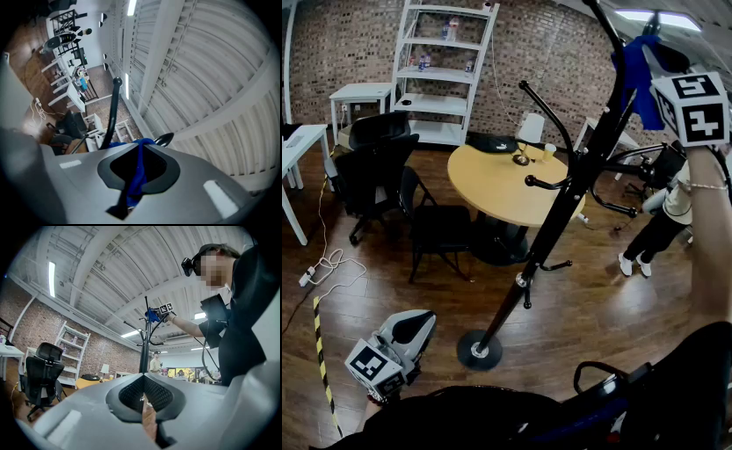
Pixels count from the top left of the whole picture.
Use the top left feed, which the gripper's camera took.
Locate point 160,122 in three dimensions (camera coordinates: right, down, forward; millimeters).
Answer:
(739, 459, 2370)

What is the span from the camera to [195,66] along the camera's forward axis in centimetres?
78.6

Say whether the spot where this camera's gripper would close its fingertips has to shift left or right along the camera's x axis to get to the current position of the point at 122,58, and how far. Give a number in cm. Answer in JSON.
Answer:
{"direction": "left", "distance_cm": 90.0}

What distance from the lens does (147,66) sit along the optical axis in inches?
52.71

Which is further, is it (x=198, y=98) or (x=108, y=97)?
(x=108, y=97)

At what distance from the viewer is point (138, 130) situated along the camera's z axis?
309.2 centimetres

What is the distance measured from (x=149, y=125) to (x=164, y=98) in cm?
194.1

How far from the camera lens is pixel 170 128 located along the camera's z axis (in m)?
2.007

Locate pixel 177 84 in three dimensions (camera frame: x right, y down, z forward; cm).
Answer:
(78.6, -56.4, 125.9)

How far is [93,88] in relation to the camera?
2914 millimetres

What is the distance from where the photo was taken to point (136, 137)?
9.520ft

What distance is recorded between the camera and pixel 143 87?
6.075 feet

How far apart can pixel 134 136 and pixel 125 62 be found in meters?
3.418

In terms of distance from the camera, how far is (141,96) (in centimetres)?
216.7

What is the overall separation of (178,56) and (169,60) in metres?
0.252

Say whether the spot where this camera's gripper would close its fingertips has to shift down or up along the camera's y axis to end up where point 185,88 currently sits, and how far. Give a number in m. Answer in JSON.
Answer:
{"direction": "up", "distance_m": 0.500}

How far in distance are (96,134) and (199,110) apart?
3.208 m

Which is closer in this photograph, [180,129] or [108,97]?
[180,129]

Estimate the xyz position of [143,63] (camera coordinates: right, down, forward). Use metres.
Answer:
(0.094, -1.572, 1.919)

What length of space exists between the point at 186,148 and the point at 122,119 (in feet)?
9.691

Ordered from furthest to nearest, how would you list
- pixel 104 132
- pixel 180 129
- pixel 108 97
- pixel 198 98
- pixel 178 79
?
pixel 108 97 → pixel 104 132 → pixel 180 129 → pixel 178 79 → pixel 198 98

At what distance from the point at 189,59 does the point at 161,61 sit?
2.055ft

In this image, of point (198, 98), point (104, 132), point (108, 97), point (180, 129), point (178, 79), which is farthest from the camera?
point (108, 97)

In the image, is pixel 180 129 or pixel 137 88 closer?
pixel 180 129

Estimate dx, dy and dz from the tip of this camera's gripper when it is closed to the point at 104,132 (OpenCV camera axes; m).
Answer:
(-1.643, 0.952, 2.605)

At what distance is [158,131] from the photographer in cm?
271.4

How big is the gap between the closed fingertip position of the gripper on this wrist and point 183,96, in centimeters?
150.4
